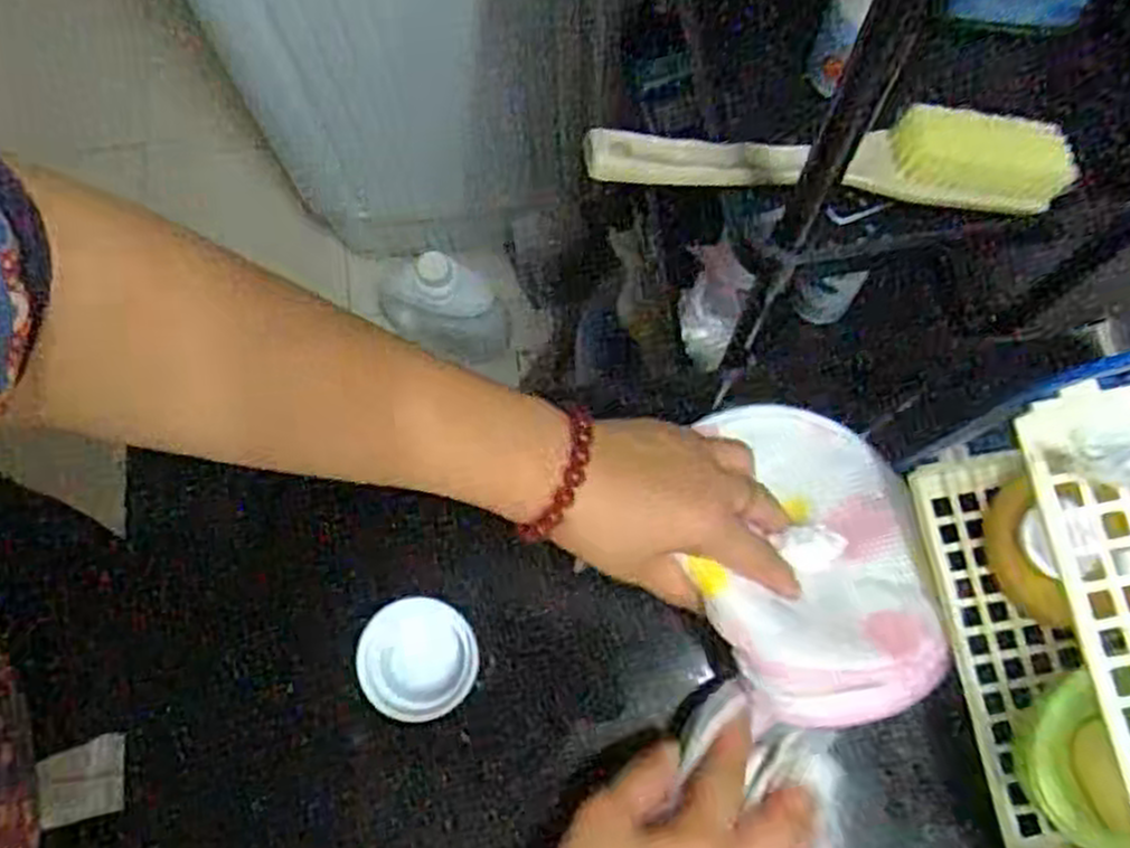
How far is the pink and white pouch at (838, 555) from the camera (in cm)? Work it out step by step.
Opposite edges: (806, 409), (806, 728)
True span across the view: about 16.5 cm
Span in pixels = 728 - 409 = 319 px
Focal length: about 900 px
Distance = focal length * true span / span in pixels = 900 * 16.5 / 319 = 46.6 cm
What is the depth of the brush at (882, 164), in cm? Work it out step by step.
Opposite edges: (586, 133), (1079, 170)
True span across the view: about 21.6 cm
Span in pixels = sqrt((1079 - 586)^2 + (170 - 133)^2) = 494 px
Distance = focal length * true span / span in pixels = 900 * 21.6 / 494 = 39.4 cm
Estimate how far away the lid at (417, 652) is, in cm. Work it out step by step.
Opposite edges: (417, 596), (417, 724)
True span across the view: about 6.6 cm
Span in pixels = 724 - 596 = 128 px
Distance = focal length * true span / span in pixels = 900 * 6.6 / 128 = 46.4 cm
